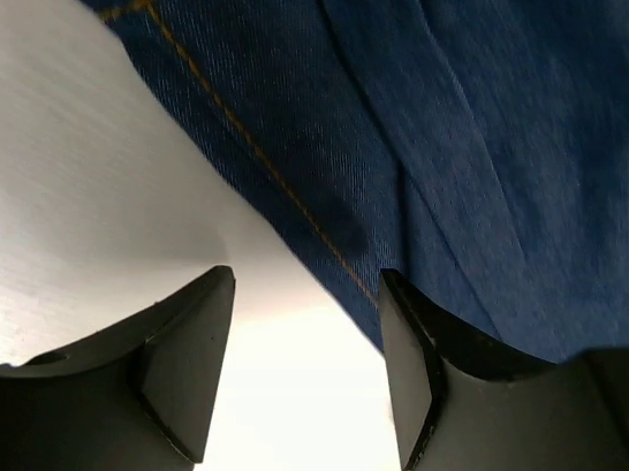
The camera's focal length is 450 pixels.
How far is the cloth at (455, 119) from where the picture was taken?
(a) 0.242 m (b) 0.069 m (c) 0.129 m
c
Can you tell how far the spot at (550, 342) is from the camera?
(a) 0.063 m (b) 0.118 m (c) 0.218 m
c
Calculate the distance from the spot at (282, 435) to the spot at (90, 394).
(a) 0.501 m (b) 0.232 m (c) 1.081 m
b
What's the distance from my viewpoint to the spot at (90, 394)?
(a) 0.062 m (b) 0.096 m (c) 0.151 m
a
Which of these two is further from the camera: the spot at (307, 138), the spot at (560, 180)?
(a) the spot at (307, 138) (b) the spot at (560, 180)
b
If you stretched a string from the spot at (560, 180) straight to the cloth at (455, 119), how long would it be?
(a) 0.052 m (b) 0.030 m
a
For this image, determine the depth of the spot at (379, 293).
(a) 0.147 m (b) 0.057 m (c) 0.236 m (d) 0.092 m
a
